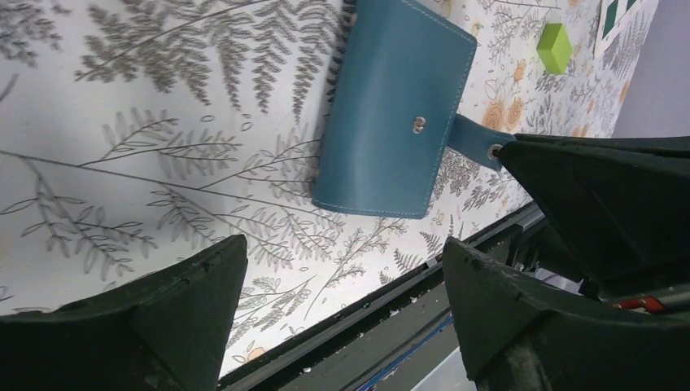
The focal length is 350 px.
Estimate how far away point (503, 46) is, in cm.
26.9
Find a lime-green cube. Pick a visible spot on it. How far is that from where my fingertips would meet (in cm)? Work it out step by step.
Where the fingertips would meet: at (341, 243), depth ~ 14.9 cm
Lime-green cube: at (554, 48), depth ~ 30.6 cm
Forward = object depth - fingertip depth = 30.6 - 14.9 = 15.7 cm
Right of the fingertips ~ 18.6 cm
Down from the fingertips ~ -15.2 cm
Straight-line distance = sqrt(forward**2 + right**2 + down**2) = sqrt(15.7**2 + 18.6**2 + (-15.2)**2) = 28.7 cm
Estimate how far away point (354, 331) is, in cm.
25.8
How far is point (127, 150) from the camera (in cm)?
12.0
